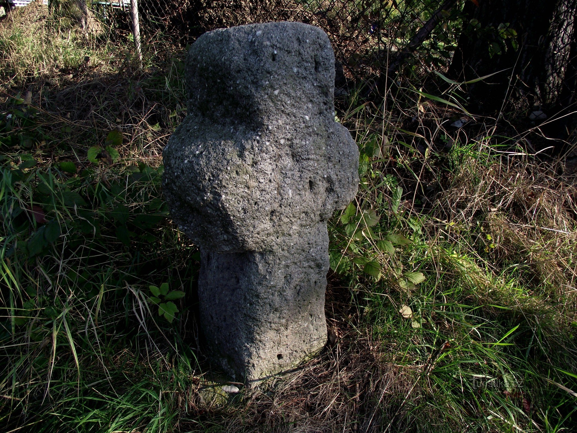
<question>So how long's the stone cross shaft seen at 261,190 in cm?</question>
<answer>Around 83.0 cm</answer>
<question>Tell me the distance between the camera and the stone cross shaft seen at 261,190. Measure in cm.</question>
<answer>Around 110.4 cm</answer>
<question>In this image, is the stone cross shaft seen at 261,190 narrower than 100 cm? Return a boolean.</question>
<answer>True</answer>
